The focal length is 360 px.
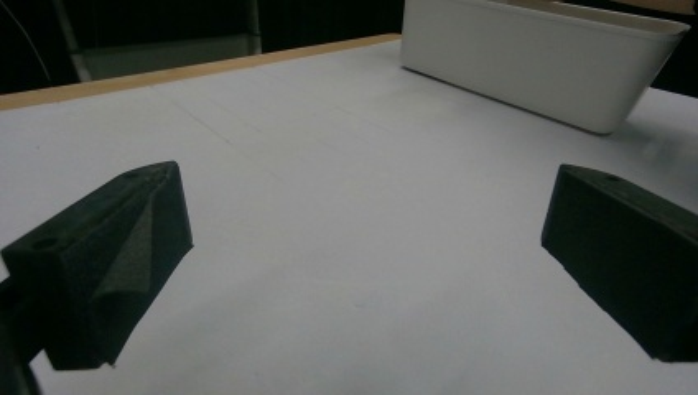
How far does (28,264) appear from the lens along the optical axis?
0.049 metres

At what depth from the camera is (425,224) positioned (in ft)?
0.737

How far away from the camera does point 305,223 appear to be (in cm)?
21.7

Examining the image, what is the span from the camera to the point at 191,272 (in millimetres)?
180

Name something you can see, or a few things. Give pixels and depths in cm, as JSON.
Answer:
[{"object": "white bin", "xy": [534, 68], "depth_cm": 35.8}]

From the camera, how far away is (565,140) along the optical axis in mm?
342

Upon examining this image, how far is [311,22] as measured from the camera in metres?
1.708

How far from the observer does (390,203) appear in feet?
0.786

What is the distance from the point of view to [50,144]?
0.865 ft

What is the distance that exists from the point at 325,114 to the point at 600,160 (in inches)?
9.95

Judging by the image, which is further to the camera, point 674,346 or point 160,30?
point 160,30

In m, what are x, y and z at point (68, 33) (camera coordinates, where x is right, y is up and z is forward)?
(-1.032, 0.603, 1.301)

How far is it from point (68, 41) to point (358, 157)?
156.0 centimetres

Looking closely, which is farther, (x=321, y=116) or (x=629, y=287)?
(x=321, y=116)

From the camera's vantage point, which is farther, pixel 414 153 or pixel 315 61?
pixel 315 61

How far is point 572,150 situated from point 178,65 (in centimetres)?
176.1

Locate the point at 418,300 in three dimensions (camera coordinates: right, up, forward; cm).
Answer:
(3.5, -5.1, 17.8)

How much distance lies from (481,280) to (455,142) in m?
0.161
